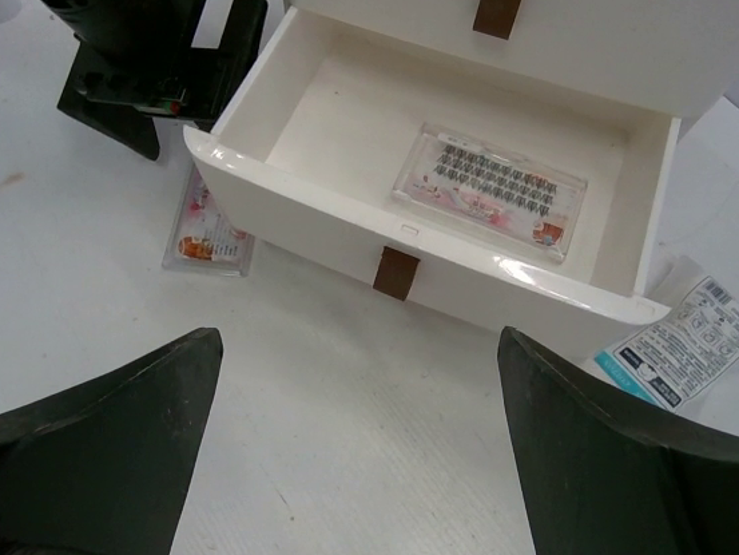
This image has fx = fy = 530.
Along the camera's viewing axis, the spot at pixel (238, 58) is 335 mm out.
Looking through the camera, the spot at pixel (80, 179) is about 441 mm away.
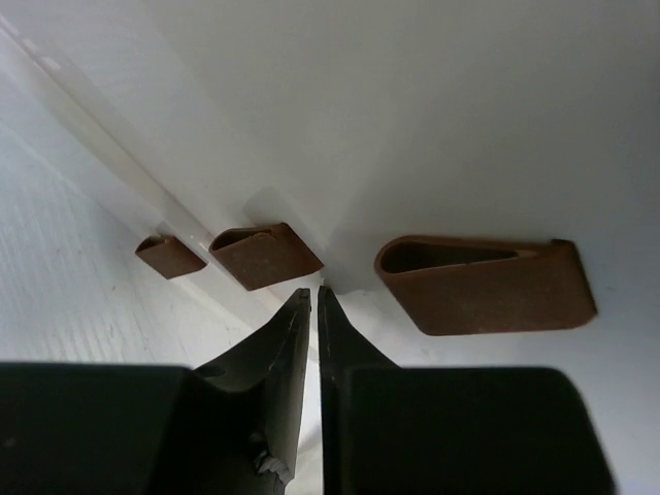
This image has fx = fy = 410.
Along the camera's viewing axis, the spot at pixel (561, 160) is 66 mm out.
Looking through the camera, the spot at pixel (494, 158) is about 72 mm away.
